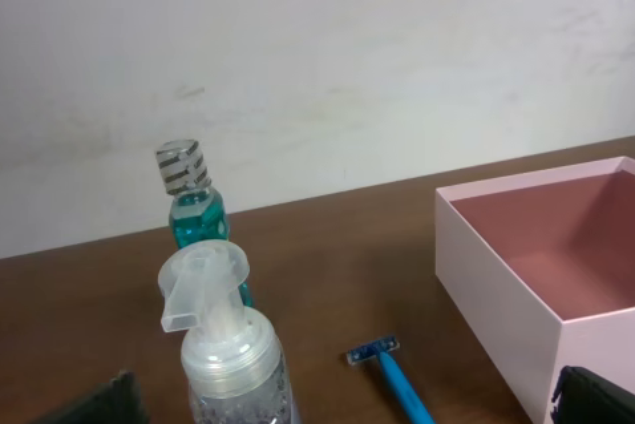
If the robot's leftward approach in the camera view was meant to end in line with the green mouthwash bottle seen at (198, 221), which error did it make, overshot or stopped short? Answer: stopped short
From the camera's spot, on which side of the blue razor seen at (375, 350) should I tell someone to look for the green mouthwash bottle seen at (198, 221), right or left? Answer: left
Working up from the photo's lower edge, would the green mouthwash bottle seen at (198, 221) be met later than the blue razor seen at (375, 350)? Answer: yes
